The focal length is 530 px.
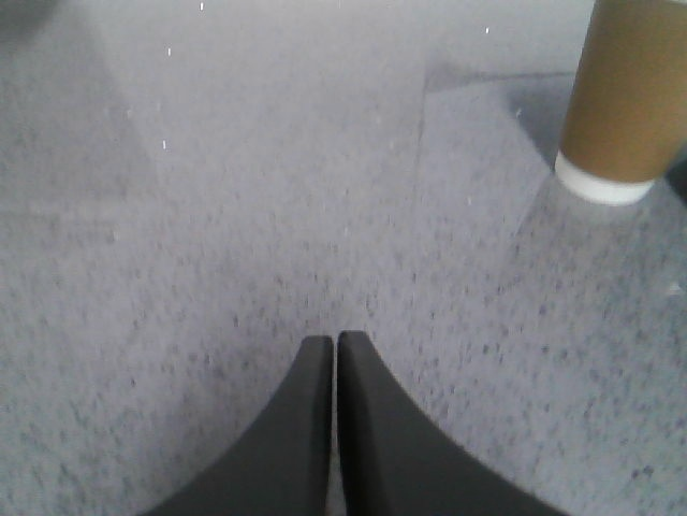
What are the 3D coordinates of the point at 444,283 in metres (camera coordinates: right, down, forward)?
(0.057, 0.024, 0.261)

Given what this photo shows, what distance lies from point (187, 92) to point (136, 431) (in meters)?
0.272

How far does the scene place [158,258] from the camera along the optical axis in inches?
11.02

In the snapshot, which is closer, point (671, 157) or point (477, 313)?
point (477, 313)

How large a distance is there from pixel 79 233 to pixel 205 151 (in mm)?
96

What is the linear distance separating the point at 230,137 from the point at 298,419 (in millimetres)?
300

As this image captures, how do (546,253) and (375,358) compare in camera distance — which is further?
(546,253)

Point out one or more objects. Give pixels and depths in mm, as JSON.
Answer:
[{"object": "cup", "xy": [624, 101], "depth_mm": 285}]

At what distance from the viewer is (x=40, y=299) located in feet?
0.847

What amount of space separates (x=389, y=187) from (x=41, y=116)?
256 mm

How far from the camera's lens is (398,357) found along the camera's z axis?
0.753 ft

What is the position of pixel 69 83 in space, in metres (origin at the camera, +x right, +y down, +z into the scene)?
(-0.203, -0.118, 0.417)

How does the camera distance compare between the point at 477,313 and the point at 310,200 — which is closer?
the point at 477,313

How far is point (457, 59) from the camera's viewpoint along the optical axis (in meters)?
0.438

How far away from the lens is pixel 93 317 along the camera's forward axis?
251mm

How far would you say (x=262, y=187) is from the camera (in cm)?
31.8

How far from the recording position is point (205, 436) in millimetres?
207

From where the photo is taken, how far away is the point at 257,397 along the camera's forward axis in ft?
0.708
